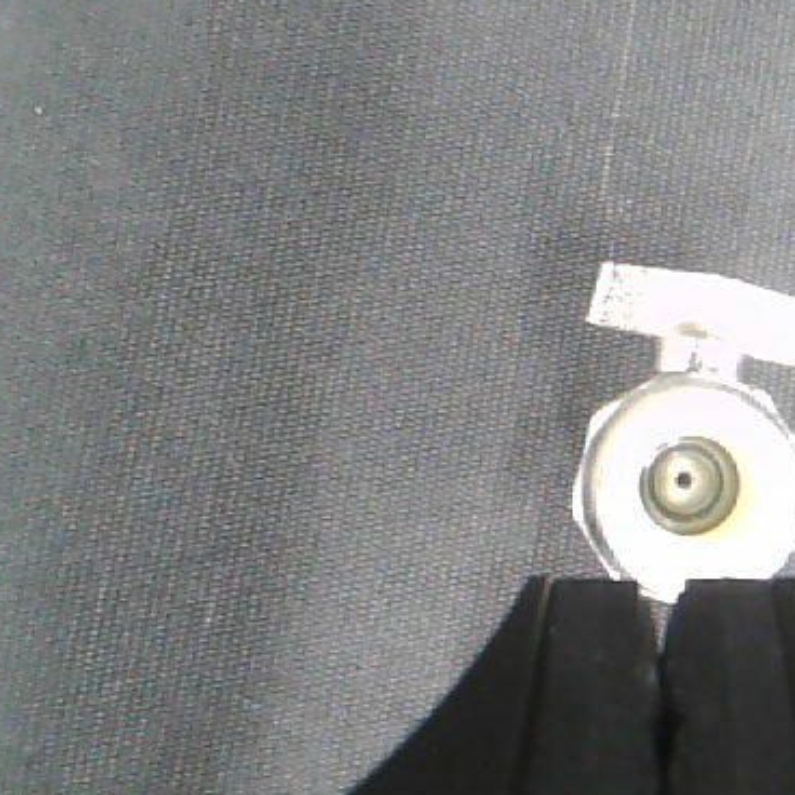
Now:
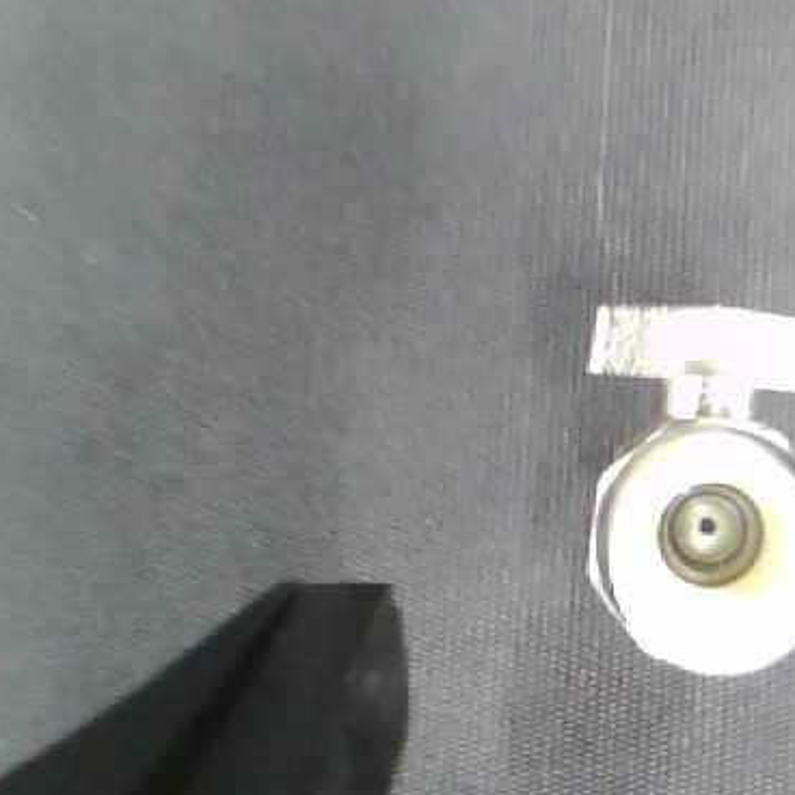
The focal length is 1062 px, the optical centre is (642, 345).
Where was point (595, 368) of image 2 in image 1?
[593, 318]
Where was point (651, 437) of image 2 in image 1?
[643, 386]
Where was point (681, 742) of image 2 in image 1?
hidden
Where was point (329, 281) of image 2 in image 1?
[331, 212]
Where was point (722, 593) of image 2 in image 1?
[694, 540]
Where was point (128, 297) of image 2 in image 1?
[128, 203]
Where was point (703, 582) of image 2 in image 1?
[676, 530]
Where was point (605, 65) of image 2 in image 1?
[627, 34]
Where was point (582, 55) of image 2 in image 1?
[605, 21]
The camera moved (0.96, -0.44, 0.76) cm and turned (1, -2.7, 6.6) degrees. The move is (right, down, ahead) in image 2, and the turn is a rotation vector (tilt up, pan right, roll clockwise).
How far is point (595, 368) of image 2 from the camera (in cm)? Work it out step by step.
Same point in image 1: (593, 318)
Lens distortion: small
With the camera's turn undone = (593, 318) rotated by (-1, 2.7, -6.6) degrees = (641, 339)
Shift in x = 641 - 595 = 46 px
Pixels from centre = 641 - 642 = -1 px
Depth = (focal length × move right - pixels from centre × move ahead) / shift = (1062 × 0.96 - (-1) × 0.76) / 46 = (1019.52 - (-0.76)) / 46 = 1020.28 / 46 = 22.2 cm
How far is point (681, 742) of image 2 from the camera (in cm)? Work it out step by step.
Same point in image 1: hidden, so can't triangulate
Depth ≈ 26.0 cm
